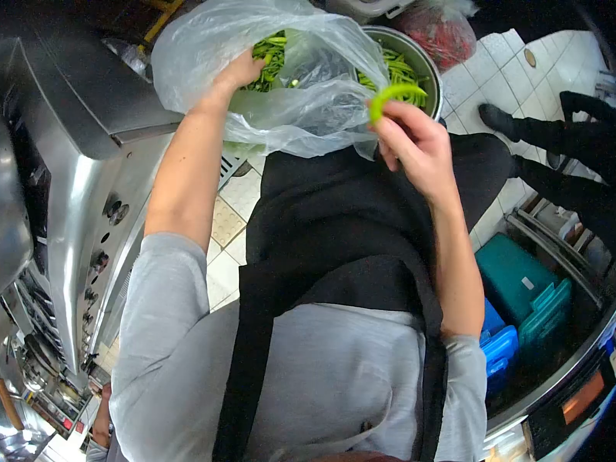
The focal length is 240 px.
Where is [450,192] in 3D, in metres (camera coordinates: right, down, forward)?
(0.169, -0.045, 0.241)

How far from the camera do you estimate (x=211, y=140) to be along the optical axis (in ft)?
0.891

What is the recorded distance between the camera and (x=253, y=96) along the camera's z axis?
1.230 feet

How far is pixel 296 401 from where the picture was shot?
14.3 cm

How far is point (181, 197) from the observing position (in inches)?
9.03

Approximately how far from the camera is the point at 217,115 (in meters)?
0.283

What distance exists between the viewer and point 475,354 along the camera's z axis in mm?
229

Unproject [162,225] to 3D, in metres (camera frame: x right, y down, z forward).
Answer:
(-0.155, -0.006, 0.219)

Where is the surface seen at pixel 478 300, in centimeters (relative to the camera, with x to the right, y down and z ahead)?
(24.8, 9.9, 26.6)

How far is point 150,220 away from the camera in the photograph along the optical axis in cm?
21.9

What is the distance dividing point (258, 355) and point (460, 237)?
266mm

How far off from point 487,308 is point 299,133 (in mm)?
952

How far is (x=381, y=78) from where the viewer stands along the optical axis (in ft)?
0.927

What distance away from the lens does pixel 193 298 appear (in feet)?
0.666

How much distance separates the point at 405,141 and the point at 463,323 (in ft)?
0.856
